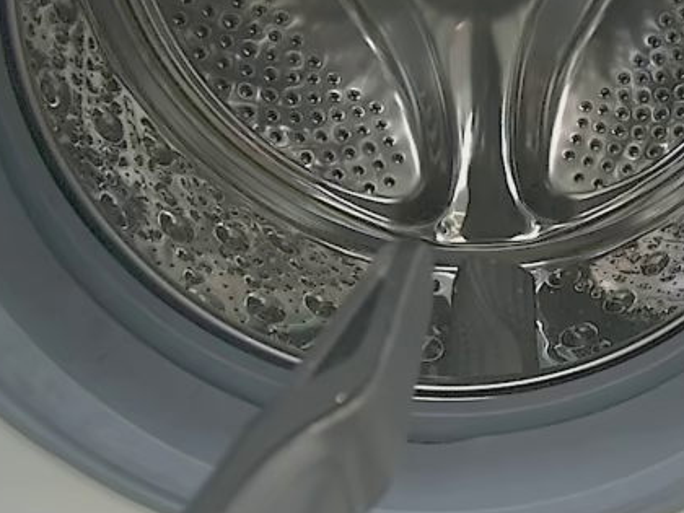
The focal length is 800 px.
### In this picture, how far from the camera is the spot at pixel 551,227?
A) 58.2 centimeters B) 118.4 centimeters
A)

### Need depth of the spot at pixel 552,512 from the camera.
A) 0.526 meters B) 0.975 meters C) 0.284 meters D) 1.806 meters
C)

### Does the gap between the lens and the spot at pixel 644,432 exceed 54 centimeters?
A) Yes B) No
B)

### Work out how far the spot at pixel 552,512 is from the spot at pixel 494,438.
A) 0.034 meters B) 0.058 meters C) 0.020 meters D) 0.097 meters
A)

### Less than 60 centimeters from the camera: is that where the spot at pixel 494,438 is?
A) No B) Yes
B)

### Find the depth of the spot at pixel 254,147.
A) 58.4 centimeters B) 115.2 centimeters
A)

